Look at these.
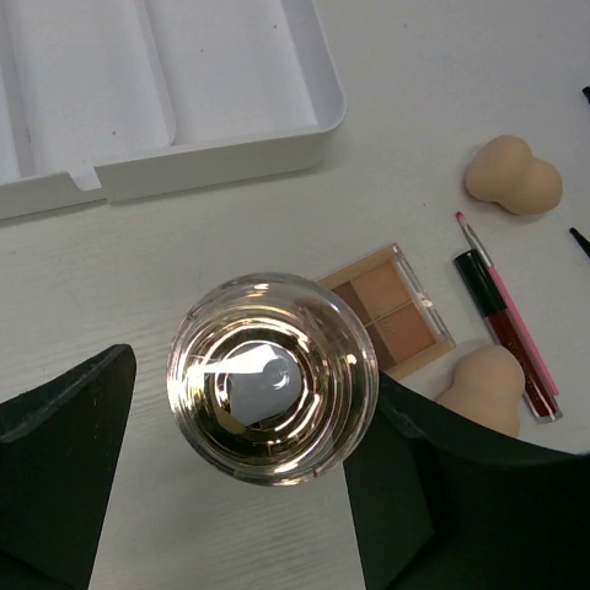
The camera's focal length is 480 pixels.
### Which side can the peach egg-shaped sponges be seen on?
right

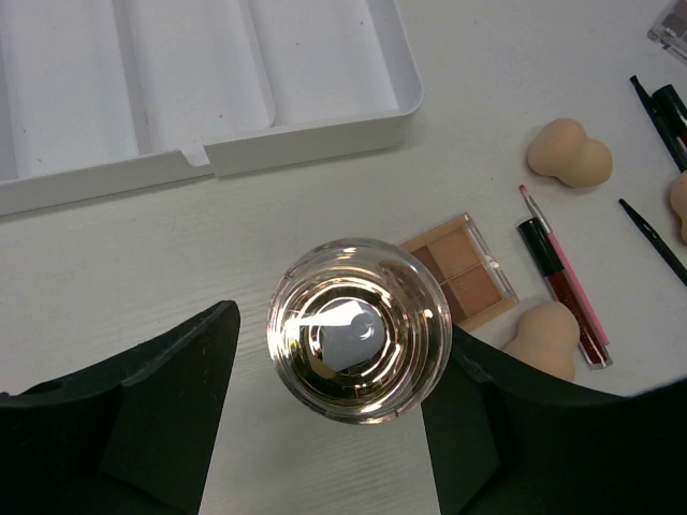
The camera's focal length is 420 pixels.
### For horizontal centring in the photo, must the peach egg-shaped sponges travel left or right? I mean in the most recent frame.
left

